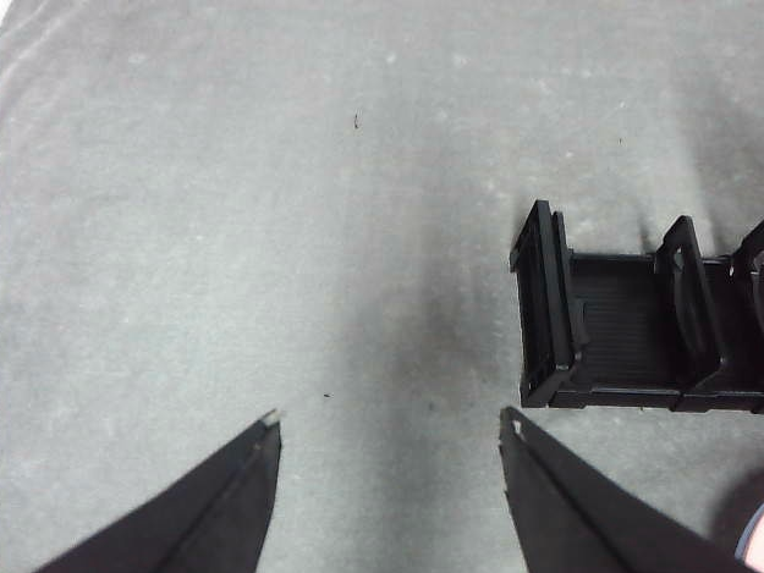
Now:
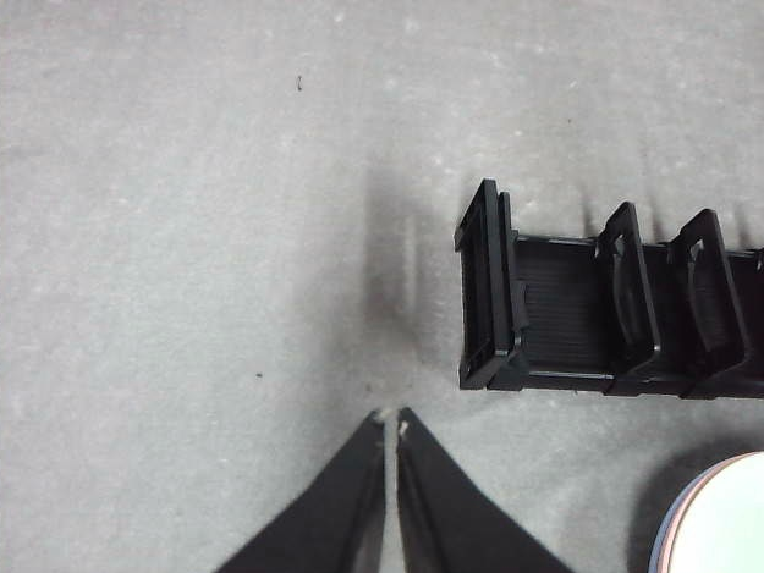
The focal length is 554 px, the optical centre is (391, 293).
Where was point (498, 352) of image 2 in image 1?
[559, 367]
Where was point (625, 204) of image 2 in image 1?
[682, 218]
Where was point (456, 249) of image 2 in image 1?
[512, 270]
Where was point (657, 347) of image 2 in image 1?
[723, 359]
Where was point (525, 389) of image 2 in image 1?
[588, 406]
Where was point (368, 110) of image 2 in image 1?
[421, 142]
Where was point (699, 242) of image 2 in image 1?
[762, 253]
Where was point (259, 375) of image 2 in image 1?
[327, 396]
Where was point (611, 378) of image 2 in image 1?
[678, 393]
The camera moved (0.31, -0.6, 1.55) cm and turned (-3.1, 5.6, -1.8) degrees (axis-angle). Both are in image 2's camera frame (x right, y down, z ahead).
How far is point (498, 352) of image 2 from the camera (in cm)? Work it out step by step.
Same point in image 1: (559, 367)
Lens distortion: small
With the camera's turn undone = (559, 367) rotated by (3.1, -5.6, 1.8) degrees = (499, 339)
Disparity in y = 339 - 352 = -13 px
Pixels from centre = 339 - 293 = 46 px
Depth = (focal length * move down - pixels from centre * move ahead) / disparity = (554 * (-0.6) - 46 * 1.55) / (-13) = (-332.4 - 71.3) / (-13) = -403.7 / (-13) = 31.1 cm
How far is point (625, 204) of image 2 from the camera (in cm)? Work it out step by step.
Same point in image 1: (682, 218)
Lens distortion: small
With the camera's turn undone = (682, 218) rotated by (3.1, -5.6, 1.8) degrees = (621, 199)
Disparity in y = 199 - 204 = -5 px, too small to triangulate
Depth by eye: about 37.7 cm
